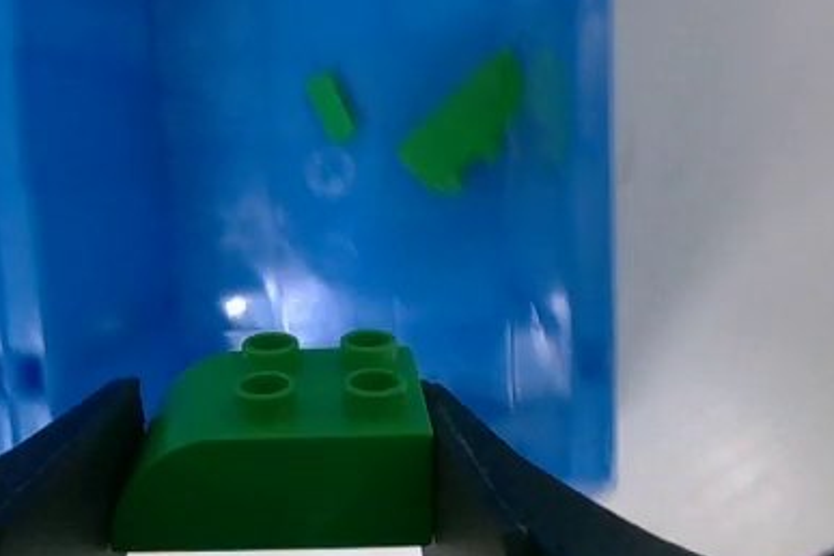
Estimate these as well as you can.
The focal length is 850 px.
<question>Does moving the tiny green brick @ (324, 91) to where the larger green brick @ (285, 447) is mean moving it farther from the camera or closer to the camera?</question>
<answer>Closer.</answer>
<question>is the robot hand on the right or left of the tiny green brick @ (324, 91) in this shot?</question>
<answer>Left.</answer>
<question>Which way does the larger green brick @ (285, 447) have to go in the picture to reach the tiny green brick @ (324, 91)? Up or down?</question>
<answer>Up.</answer>
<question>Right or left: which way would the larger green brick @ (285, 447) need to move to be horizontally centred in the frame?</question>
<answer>Right.</answer>
